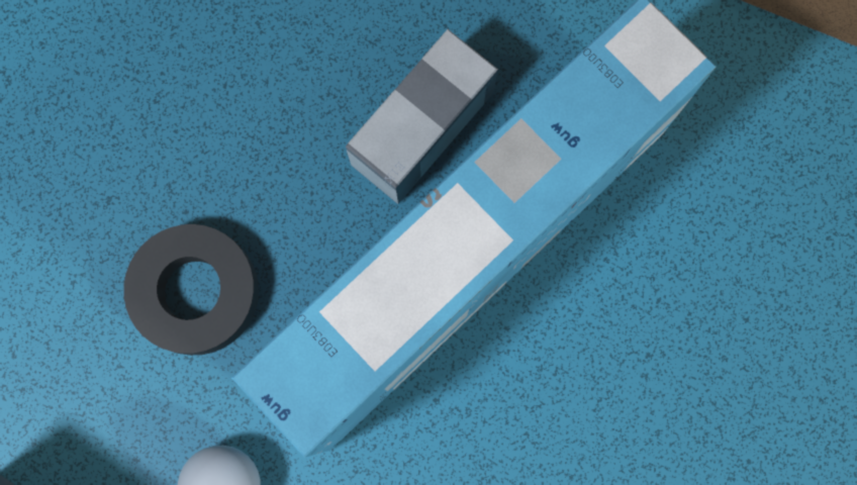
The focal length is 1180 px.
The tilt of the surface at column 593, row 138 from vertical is 90°.
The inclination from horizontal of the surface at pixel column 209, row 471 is 25°.
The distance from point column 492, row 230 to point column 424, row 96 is 11.4 cm.
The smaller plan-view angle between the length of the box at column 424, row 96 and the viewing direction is 41°.
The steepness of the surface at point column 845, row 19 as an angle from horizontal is 90°.
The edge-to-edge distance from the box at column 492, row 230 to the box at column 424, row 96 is 2.4 cm.
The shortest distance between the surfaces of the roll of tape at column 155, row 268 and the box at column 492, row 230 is 3.0 cm.
